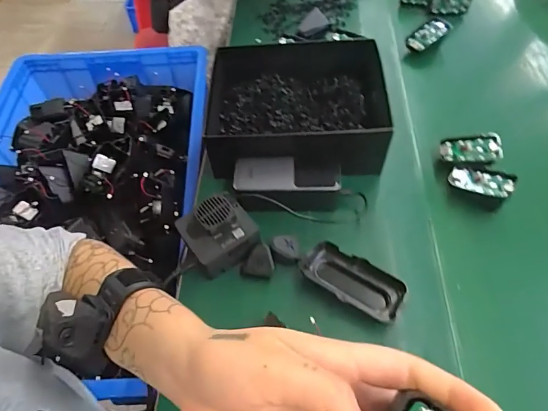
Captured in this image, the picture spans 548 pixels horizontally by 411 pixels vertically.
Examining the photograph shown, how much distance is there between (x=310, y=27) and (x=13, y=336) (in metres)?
0.626

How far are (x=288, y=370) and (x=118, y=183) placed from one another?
0.455 metres

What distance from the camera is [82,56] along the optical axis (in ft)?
2.534

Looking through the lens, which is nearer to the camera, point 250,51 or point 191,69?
point 250,51

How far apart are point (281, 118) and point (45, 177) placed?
13.44 inches

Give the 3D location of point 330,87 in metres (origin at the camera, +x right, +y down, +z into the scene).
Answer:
(0.086, -0.182, 0.600)

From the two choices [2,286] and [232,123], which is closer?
[2,286]

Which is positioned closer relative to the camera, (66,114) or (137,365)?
(137,365)

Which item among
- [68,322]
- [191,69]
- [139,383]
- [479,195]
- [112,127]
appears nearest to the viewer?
[68,322]

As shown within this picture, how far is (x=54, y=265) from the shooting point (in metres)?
0.314

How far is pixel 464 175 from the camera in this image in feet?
1.662

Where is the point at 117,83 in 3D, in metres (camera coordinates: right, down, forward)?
(-0.322, -0.251, 0.774)

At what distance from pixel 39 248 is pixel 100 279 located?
5.7 centimetres

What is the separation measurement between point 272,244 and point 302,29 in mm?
421

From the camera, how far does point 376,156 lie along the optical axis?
0.500 meters

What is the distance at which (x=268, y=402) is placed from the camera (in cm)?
18.4

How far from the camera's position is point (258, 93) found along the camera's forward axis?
0.586 m

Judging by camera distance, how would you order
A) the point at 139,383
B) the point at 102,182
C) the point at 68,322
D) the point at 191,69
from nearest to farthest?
the point at 68,322
the point at 139,383
the point at 102,182
the point at 191,69

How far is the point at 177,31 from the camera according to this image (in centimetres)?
93.6

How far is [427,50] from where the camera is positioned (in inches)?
26.74

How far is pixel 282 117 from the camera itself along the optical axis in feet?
1.880

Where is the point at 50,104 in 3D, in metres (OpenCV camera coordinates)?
(-0.425, -0.192, 0.710)

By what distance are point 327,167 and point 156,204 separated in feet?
0.804
